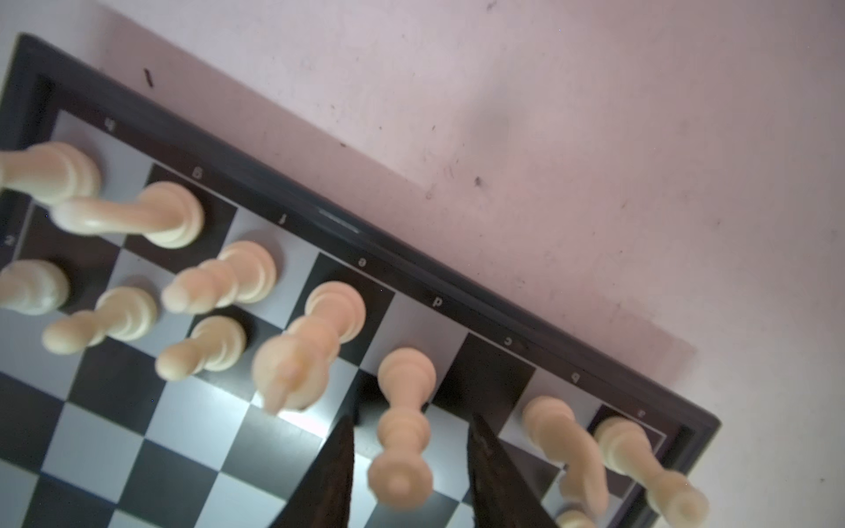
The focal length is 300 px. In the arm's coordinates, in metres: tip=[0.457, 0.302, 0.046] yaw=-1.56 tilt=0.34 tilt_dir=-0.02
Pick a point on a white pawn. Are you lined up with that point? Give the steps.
White pawn: at (400, 474)
Spot straight below the gripper: (404, 383)
Error right in the picture ≈ -0.001 m
Error up in the picture ≈ 0.015 m, after correcting for the viewing angle (in raw pixels, the point is below the landing spot)
Picture right, in the arm's axes = (cos(yaw), sin(yaw)) = (cos(-1.56), sin(-1.56)) = (0.011, -1.000)
Picture up, in the arm's axes = (-sin(yaw), cos(yaw)) = (1.000, 0.011)
Move = error right × picture right + error up × picture up = -0.001 × (0.011, -1.000) + 0.015 × (1.000, 0.011) = (0.015, 0.001) m
Target = tip + move = (0.457, 0.302) + (0.015, 0.001) = (0.472, 0.303) m
Length of the move = √(0.015² + 0.001²) = 0.015 m
Lined up (within 0.02 m)? 0.015 < 0.02, so yes
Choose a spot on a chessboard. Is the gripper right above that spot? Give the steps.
Chessboard: at (127, 449)
Spot straight below the gripper: (404, 383)
Error right in the picture ≈ -0.096 m
Error up in the picture ≈ -0.011 m
Picture right, in the arm's axes = (cos(yaw), sin(yaw)) = (cos(-1.56), sin(-1.56)) = (0.011, -1.000)
Picture up, in the arm's axes = (-sin(yaw), cos(yaw)) = (1.000, 0.011)
Move = error right × picture right + error up × picture up = -0.096 × (0.011, -1.000) + (-0.011) × (1.000, 0.011) = (-0.012, 0.096) m
Target = tip + move = (0.457, 0.302) + (-0.012, 0.096) = (0.445, 0.398) m
Length of the move = √((-0.012)² + 0.096²) = 0.097 m
Lined up (within 0.02 m)? 0.097 ≥ 0.02, so no
